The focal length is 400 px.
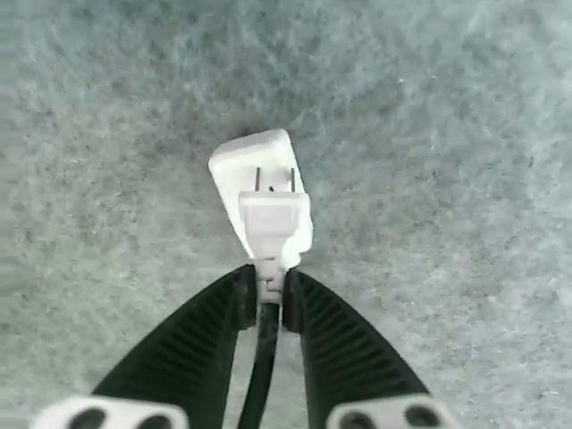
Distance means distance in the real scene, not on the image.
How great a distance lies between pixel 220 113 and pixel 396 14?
73mm

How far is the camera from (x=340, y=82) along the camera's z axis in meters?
0.150

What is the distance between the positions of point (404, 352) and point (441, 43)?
0.470ft

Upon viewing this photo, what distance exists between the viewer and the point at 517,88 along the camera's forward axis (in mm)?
145

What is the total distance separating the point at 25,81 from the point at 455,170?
0.574 feet

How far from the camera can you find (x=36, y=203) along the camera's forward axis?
18.5 cm

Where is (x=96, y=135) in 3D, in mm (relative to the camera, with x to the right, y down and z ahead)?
(-82, -33, 168)

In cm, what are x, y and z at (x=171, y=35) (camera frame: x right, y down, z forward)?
(-4.5, -6.6, 14.8)

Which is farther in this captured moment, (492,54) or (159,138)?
(159,138)

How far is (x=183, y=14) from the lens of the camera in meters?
0.145

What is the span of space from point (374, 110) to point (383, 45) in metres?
0.023

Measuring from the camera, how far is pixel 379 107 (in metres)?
0.153

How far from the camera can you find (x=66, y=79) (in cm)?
15.9

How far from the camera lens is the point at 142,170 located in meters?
0.173

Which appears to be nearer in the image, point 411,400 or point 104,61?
point 411,400

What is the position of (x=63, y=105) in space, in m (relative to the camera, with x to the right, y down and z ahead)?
(-0.094, -0.045, 0.164)

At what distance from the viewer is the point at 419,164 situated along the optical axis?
161 mm

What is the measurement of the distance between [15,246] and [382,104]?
184mm

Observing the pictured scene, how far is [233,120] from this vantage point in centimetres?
16.0

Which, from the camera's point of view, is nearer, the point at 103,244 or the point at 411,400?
the point at 411,400

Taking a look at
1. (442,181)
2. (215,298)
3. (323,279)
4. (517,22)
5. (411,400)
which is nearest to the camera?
(411,400)

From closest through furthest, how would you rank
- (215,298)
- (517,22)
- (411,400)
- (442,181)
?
(411,400) → (215,298) → (517,22) → (442,181)

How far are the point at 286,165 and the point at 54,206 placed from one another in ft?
0.384
